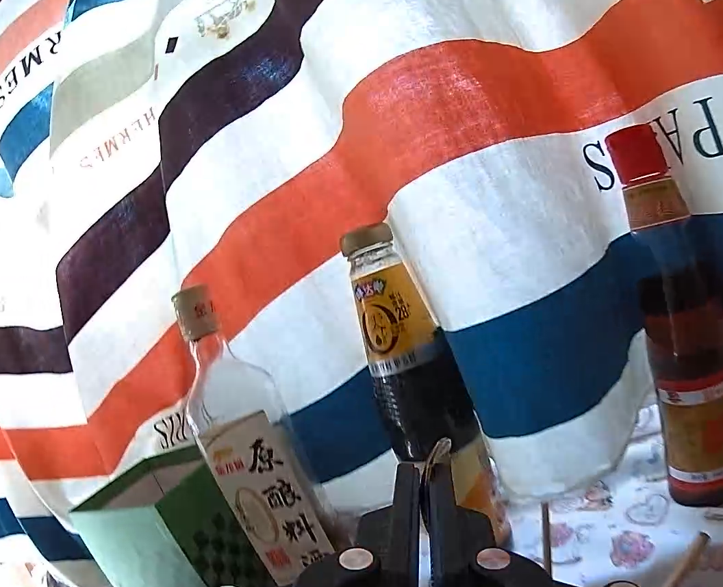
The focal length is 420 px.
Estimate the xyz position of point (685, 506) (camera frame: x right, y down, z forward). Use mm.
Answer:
(219, 138, 195)

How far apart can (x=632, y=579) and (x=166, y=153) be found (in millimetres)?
449

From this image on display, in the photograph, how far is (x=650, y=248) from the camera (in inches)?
8.32

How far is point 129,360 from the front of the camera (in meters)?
0.360

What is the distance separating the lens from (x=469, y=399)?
0.243 meters

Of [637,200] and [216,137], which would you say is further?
[216,137]

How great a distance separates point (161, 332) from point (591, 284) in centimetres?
36.4

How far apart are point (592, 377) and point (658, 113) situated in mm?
169

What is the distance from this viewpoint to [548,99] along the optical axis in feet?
0.735

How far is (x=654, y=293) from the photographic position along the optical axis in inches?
8.32

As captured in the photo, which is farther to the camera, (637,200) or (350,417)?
(350,417)

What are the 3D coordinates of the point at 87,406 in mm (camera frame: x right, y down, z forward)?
(-286, 99, 354)

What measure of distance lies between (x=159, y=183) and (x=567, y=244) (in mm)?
348

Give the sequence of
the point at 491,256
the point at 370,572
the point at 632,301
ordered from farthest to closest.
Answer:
the point at 632,301, the point at 491,256, the point at 370,572

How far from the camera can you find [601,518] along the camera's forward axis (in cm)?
23.1

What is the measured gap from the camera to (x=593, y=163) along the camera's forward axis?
0.788 ft

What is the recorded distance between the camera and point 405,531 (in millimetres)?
83

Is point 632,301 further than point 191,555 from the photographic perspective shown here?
No

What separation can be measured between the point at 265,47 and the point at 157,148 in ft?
0.477

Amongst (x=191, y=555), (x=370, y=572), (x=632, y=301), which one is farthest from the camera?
(x=191, y=555)

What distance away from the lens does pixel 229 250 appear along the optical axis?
299 millimetres

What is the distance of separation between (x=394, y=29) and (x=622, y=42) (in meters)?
0.140

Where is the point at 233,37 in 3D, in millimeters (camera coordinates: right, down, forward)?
(-108, -209, 282)
